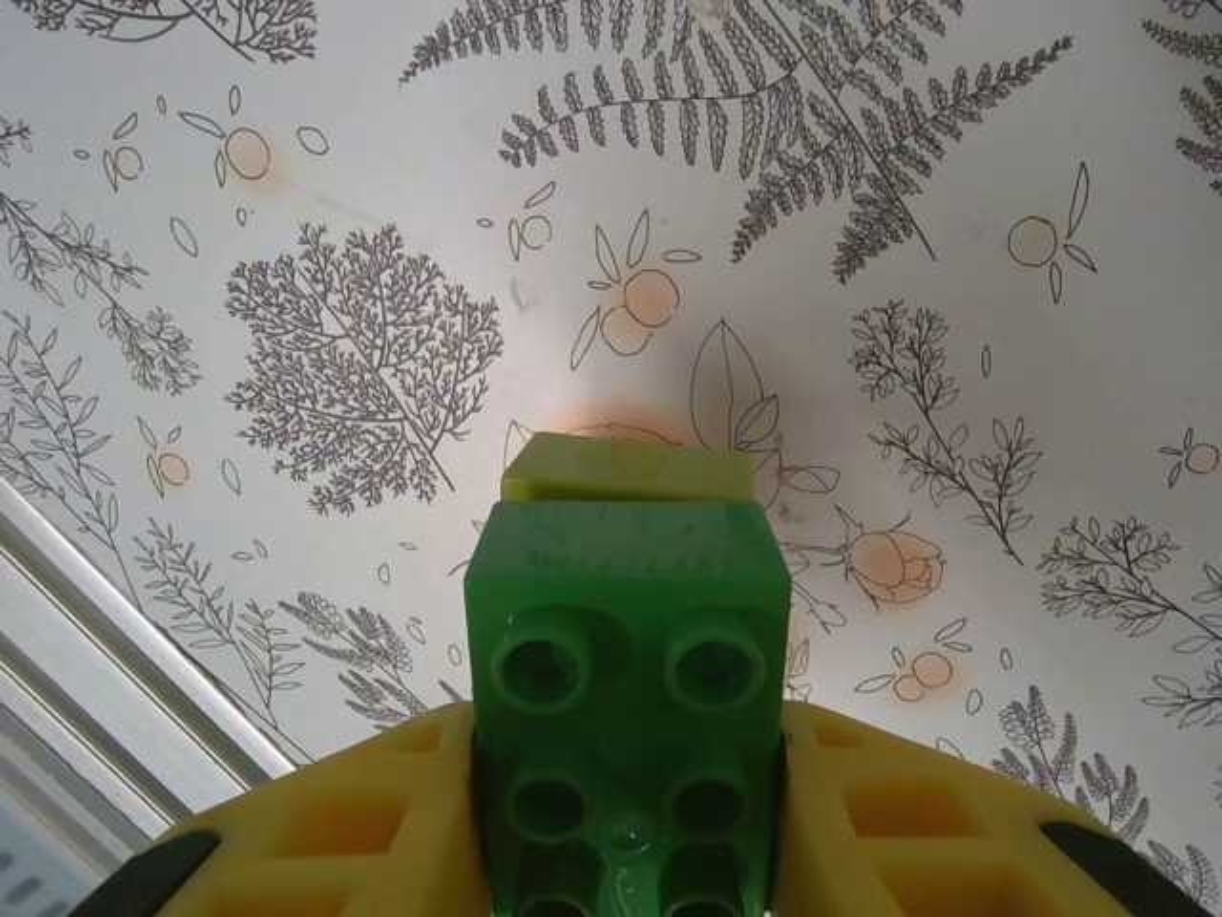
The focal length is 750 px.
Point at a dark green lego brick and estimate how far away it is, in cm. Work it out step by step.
Location: (631, 621)
Edge pixels: (476, 708), (779, 708)
Span in the image = 779 - 476 = 303 px
Actual span: about 3.1 cm
Distance = focal length * actual span / span in the image = 750 * 3.1 / 303 = 7.7 cm
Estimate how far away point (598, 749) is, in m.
0.078
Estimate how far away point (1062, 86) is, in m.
0.119
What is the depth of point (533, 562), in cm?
7.6
